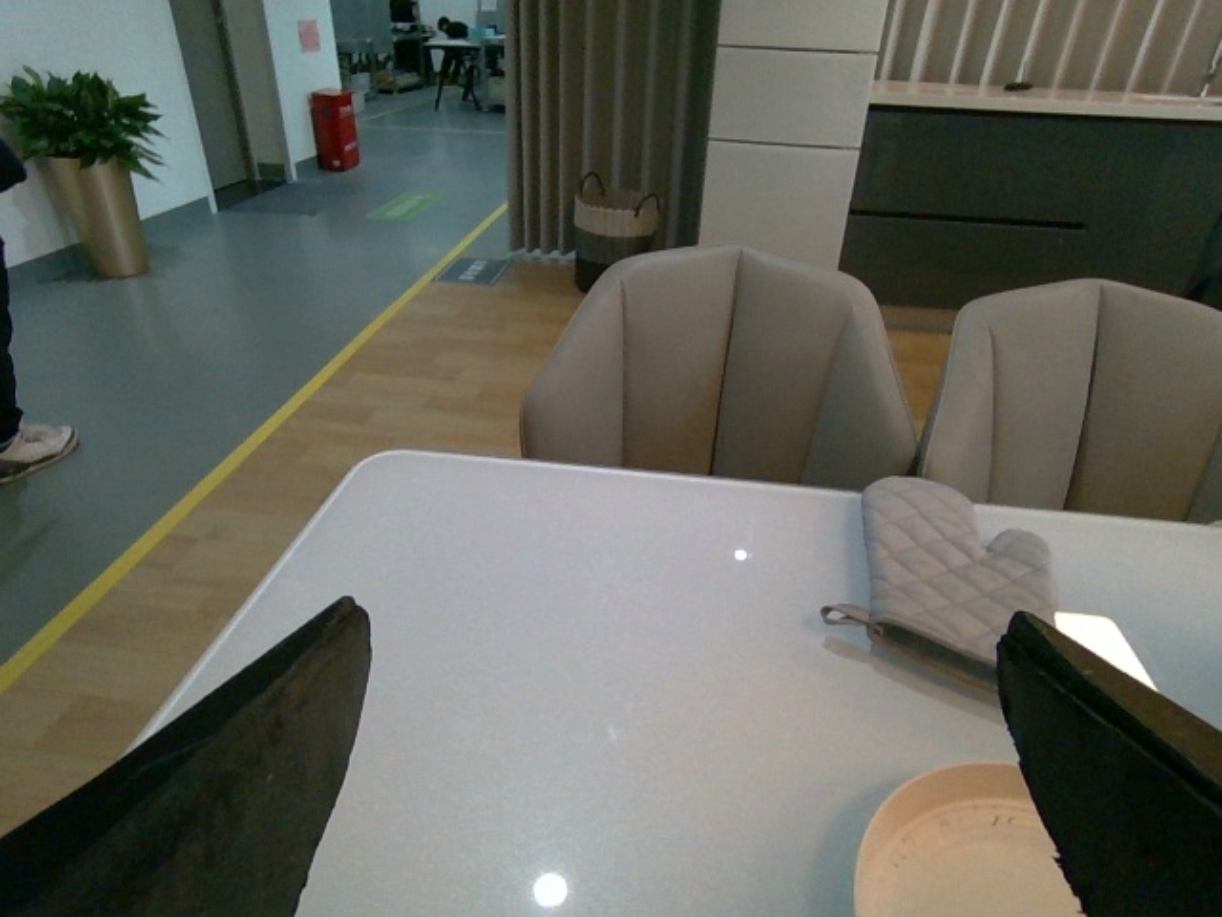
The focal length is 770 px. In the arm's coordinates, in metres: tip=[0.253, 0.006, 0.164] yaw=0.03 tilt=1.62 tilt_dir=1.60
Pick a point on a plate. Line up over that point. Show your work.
Plate: at (957, 841)
Where the gripper would land: below the picture
Offset right in the picture ≈ 0.209 m
Offset up in the picture ≈ 0.217 m
Picture right, in the arm's axes = (cos(yaw), sin(yaw)) = (cos(0.03), sin(0.03)) = (1.000, 0.030)
Picture up, in the arm's axes = (-sin(yaw), cos(yaw)) = (-0.030, 1.000)
Move = offset right · picture right + offset up · picture up = 0.209 · (1.000, 0.030) + 0.217 · (-0.030, 1.000) = (0.202, 0.223) m
Target = tip + move = (0.253, 0.006) + (0.202, 0.223) = (0.455, 0.229) m
Distance to move = √(0.202² + 0.223²) = 0.301 m
Lined up before moving (within 0.02 m)? 0.301 ≥ 0.02, so no
